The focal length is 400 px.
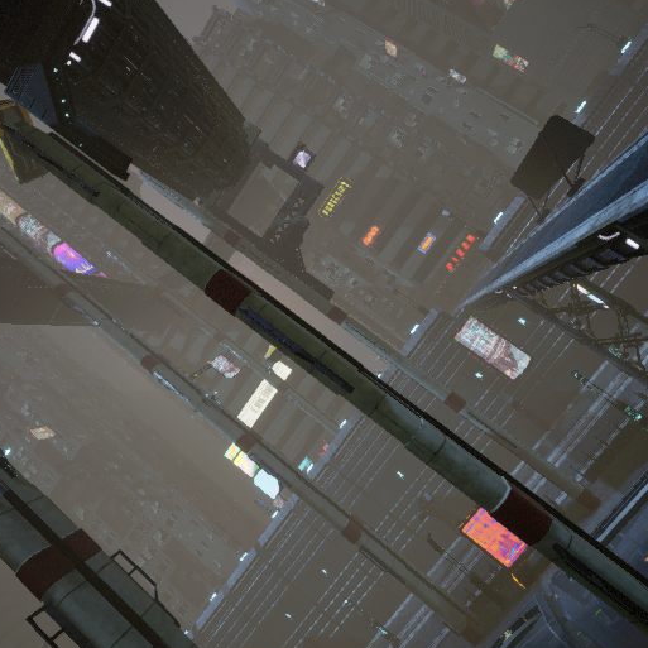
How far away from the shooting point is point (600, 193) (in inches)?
501

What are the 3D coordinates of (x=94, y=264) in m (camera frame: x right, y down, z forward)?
(-30.97, -7.90, 54.90)

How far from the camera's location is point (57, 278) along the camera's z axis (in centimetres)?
3100

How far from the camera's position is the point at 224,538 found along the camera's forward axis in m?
55.9

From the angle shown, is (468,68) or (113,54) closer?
(113,54)

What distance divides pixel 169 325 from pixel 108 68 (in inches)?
1736

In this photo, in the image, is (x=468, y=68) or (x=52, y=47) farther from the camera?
(x=468, y=68)

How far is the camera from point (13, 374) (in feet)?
210

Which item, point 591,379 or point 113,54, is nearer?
point 113,54

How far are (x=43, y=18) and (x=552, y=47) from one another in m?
52.0

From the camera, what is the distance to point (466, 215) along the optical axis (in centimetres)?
4675

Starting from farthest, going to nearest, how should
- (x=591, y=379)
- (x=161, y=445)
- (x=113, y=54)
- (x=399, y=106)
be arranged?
1. (x=161, y=445)
2. (x=399, y=106)
3. (x=591, y=379)
4. (x=113, y=54)

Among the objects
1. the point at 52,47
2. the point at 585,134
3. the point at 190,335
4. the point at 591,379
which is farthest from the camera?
the point at 190,335

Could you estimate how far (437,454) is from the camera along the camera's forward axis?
9.45m

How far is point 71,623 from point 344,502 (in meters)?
29.5

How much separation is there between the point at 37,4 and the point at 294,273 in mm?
17544

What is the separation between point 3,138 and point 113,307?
83.6 ft

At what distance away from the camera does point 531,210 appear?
36.0 meters

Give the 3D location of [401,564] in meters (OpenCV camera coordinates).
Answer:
(4.92, 15.33, 25.20)

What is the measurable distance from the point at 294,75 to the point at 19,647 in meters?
96.6

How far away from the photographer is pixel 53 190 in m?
60.2

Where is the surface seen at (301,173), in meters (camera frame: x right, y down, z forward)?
(-1.54, -10.24, 28.08)

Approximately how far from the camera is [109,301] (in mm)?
42476
